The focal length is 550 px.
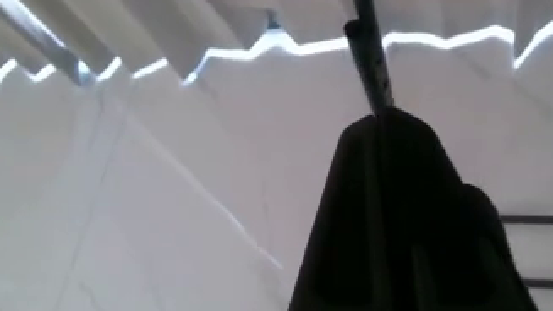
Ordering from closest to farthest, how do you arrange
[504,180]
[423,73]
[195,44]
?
[504,180] < [423,73] < [195,44]

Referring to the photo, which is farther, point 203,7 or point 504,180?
point 203,7

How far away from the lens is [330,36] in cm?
156.6

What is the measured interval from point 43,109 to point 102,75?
0.691ft

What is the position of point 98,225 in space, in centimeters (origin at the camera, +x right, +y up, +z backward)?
(-46.4, -18.7, -151.1)

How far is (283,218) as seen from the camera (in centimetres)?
135.8

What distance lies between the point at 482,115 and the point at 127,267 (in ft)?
3.179

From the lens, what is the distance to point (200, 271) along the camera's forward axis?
1359 mm

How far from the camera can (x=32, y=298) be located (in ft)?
4.777

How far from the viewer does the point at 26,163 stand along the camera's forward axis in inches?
66.99

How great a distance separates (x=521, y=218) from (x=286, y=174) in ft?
1.898

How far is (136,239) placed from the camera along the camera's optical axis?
1.456 meters

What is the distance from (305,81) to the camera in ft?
5.036

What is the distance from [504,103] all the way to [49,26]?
1.267m

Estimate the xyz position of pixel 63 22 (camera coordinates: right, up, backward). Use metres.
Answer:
(-0.597, 0.377, -1.615)

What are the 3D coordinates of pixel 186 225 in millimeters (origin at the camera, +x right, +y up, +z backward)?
(-222, -179, -1431)

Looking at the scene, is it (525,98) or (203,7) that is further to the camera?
(203,7)

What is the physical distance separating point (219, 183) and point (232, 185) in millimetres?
40

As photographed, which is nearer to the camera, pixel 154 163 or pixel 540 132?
pixel 540 132

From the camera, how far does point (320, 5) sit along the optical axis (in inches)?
59.42

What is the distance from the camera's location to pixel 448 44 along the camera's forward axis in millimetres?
1450

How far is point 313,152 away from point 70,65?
2.835 feet

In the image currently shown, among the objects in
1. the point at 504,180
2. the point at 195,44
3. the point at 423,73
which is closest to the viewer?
the point at 504,180
